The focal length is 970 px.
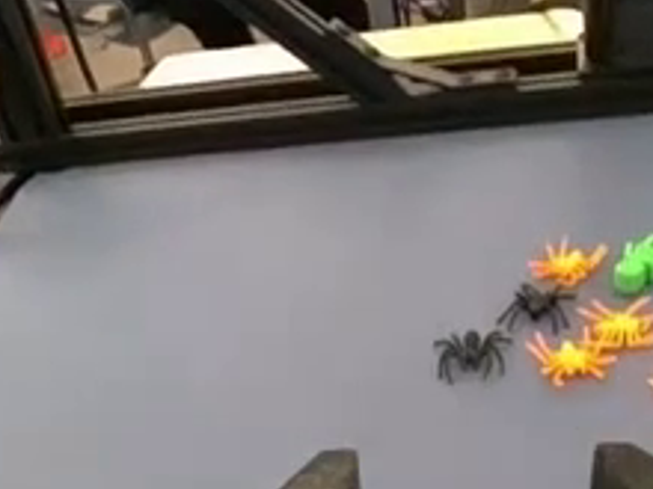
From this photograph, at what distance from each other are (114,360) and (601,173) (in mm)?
243

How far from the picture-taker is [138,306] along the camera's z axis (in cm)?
44.1

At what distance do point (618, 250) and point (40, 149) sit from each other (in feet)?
1.176

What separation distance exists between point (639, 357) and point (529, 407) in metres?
0.046

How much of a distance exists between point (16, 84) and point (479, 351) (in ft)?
1.161

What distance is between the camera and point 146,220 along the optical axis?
515 mm

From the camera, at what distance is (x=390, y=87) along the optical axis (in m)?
0.538

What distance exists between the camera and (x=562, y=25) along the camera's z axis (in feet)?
2.011

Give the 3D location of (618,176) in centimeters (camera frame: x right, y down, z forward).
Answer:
(13.9, -3.2, 45.6)

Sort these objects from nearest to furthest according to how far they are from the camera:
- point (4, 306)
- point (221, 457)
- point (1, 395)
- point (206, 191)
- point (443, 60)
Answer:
point (221, 457) < point (1, 395) < point (4, 306) < point (206, 191) < point (443, 60)

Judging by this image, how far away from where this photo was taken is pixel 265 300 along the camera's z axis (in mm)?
425

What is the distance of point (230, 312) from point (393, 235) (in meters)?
0.086

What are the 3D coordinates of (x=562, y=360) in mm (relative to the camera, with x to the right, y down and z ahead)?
(85, 42, 342)

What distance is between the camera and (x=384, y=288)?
0.412 m

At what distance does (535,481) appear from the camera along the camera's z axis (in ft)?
0.978

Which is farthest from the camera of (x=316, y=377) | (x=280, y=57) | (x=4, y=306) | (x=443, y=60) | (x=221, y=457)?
(x=280, y=57)

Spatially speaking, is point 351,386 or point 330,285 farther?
point 330,285

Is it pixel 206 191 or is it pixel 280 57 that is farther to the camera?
pixel 280 57

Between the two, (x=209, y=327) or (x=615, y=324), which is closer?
(x=615, y=324)

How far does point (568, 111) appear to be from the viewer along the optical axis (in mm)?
515

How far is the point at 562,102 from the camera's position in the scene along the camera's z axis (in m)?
0.516

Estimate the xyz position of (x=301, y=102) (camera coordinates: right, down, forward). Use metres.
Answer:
(-0.014, -0.081, 0.570)

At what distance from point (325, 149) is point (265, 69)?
0.125 metres
